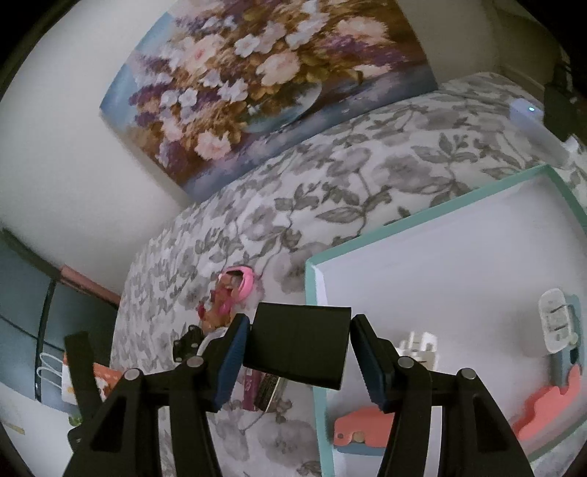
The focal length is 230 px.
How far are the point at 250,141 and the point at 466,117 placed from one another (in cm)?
38.2

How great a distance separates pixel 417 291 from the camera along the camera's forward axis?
17.4 centimetres

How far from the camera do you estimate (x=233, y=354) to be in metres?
0.085

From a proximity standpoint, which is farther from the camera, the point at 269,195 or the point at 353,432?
the point at 269,195

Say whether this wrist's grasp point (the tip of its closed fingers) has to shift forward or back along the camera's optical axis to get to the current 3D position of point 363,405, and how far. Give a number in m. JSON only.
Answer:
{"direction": "forward", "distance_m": 0.025}

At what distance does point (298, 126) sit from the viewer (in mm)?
362

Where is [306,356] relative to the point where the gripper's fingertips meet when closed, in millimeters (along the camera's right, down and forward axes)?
(3, 7, -34)

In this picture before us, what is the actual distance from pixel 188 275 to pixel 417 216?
39.5 centimetres

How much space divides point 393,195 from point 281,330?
0.651ft

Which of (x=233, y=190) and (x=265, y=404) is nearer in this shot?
(x=265, y=404)

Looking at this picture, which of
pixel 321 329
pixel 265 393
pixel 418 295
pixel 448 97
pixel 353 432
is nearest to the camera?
pixel 321 329

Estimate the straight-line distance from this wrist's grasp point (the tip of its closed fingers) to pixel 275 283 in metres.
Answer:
0.143

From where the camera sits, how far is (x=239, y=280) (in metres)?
0.310

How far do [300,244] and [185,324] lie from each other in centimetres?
24.3

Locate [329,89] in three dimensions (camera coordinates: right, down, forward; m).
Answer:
(0.054, -0.285, 0.300)

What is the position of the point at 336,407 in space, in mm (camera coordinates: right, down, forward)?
(34, 131, 166)

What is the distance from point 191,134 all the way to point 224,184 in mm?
142

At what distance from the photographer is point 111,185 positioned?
51.5 cm

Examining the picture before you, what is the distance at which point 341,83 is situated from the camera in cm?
28.9

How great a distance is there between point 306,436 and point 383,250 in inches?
7.71

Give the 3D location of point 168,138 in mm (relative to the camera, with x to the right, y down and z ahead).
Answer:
(-277, -258, 377)

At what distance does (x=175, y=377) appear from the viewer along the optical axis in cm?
6.2

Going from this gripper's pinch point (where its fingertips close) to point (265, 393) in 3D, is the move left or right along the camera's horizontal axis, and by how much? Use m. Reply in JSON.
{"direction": "left", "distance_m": 0.033}

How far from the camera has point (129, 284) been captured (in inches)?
25.71

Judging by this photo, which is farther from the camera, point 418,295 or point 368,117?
point 368,117

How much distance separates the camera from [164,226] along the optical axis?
0.637m

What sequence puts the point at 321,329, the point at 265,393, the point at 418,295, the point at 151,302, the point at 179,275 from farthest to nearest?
the point at 151,302 → the point at 179,275 → the point at 265,393 → the point at 418,295 → the point at 321,329
